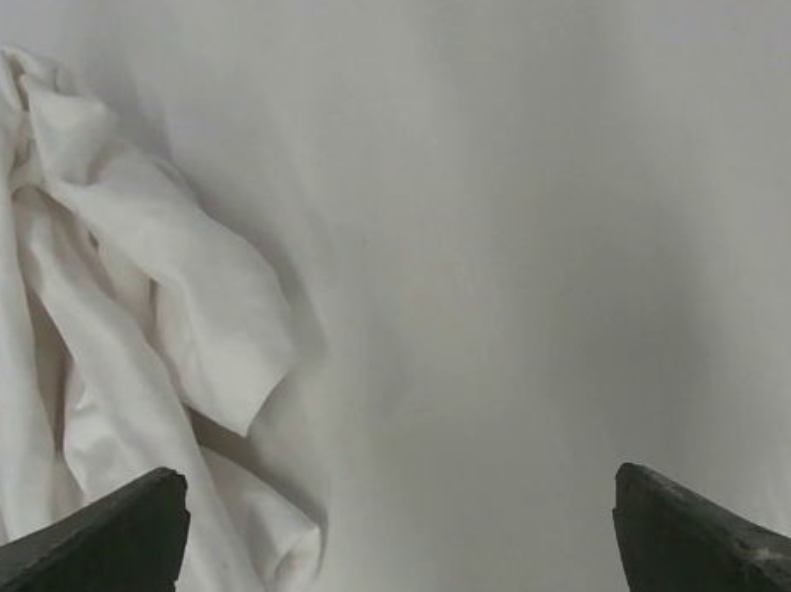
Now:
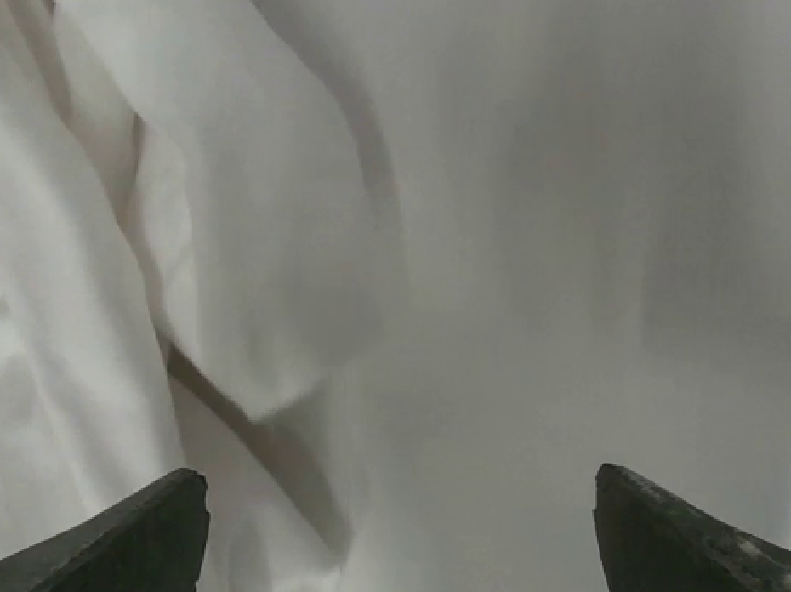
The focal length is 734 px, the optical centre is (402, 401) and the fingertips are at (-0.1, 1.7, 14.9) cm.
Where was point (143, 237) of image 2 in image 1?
[165, 349]
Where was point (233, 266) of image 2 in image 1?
[215, 346]
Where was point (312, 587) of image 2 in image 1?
[304, 548]
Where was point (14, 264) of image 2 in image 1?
[94, 375]
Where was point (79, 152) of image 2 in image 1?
[121, 311]
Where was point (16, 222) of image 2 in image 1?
[92, 353]
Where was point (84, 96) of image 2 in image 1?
[119, 284]
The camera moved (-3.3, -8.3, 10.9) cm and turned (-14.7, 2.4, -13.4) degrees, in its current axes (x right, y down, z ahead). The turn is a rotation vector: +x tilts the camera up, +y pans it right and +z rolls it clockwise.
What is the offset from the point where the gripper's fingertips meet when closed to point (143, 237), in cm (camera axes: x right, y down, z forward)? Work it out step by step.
Match in image 1: (165, 349)
Lens distortion: small
Without the rotation = (165, 349) rotated by (14.7, -2.4, 13.4) degrees = (157, 88)
Shift in y = 88 - 237 = -149 px
Pixels from centre = 88 - 401 = -313 px
Depth = (focal length · move down - pixels from centre · move ahead) / shift = (734 · (-8.3) - (-313) · 10.9) / (-149) = (-6092.2 - (-3411.7)) / (-149) = -2680.5 / (-149) = 18.0 cm
Right of the camera = (x - centre x) · depth / focal length = (143 - 402) · 18.0 / 734 = -6.4 cm
Down from the camera = (y - centre y) · depth / focal length = (237 - 401) · 18.0 / 734 = -4.0 cm
Offset = (right, down, depth) - fingertips = (-6.4, -4.0, 18.0) - (-0.1, 1.7, 14.9) = (-6.3, -5.7, 3.1) cm
Would the fingertips close on that exact spot? no
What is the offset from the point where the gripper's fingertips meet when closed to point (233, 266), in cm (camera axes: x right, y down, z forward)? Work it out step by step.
Match in image 1: (215, 346)
Lens distortion: small
Without the rotation = (215, 346) rotated by (14.7, -2.4, 13.4) degrees = (211, 98)
Shift in y = 98 - 266 = -168 px
Pixels from centre = 98 - 401 = -303 px
Depth = (focal length · move down - pixels from centre · move ahead) / shift = (734 · (-8.3) - (-303) · 10.9) / (-168) = (-6092.2 - (-3302.7)) / (-168) = -2789.5 / (-168) = 16.6 cm
Right of the camera = (x - centre x) · depth / focal length = (233 - 402) · 16.6 / 734 = -3.8 cm
Down from the camera = (y - centre y) · depth / focal length = (266 - 401) · 16.6 / 734 = -3.1 cm
Offset = (right, down, depth) - fingertips = (-3.8, -3.1, 16.6) - (-0.1, 1.7, 14.9) = (-3.7, -4.8, 1.7) cm
Would the fingertips close on that exact spot? no
